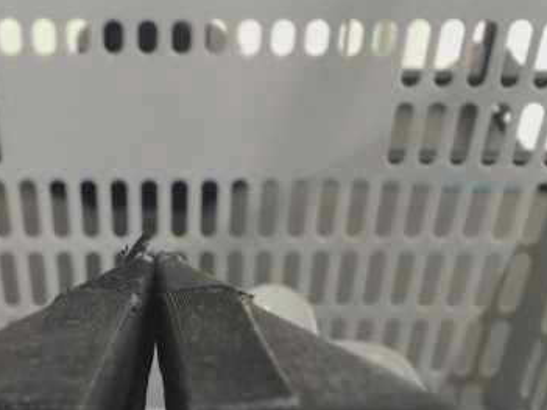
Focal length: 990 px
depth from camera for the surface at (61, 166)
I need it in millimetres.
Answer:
about 473 millimetres
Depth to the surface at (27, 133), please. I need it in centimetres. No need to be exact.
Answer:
about 46 centimetres
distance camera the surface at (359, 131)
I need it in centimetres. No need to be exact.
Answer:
about 49 centimetres
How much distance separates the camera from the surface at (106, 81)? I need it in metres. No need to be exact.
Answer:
about 0.45 metres
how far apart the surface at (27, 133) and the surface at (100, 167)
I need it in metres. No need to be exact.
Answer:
about 0.04 metres
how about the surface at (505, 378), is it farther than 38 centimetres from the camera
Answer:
yes
